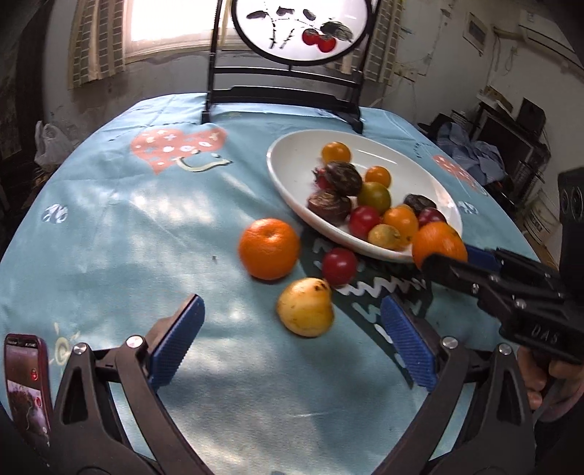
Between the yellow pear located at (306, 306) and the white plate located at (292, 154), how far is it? approx. 8.4 in
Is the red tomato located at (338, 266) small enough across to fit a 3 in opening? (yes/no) yes
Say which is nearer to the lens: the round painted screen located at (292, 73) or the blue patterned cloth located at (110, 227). the blue patterned cloth
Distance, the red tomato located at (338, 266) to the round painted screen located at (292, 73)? approx. 17.6 in
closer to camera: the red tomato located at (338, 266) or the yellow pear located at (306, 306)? the yellow pear
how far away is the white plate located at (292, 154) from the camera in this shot approx. 11.2 in
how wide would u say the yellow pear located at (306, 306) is approx. 1.4 in
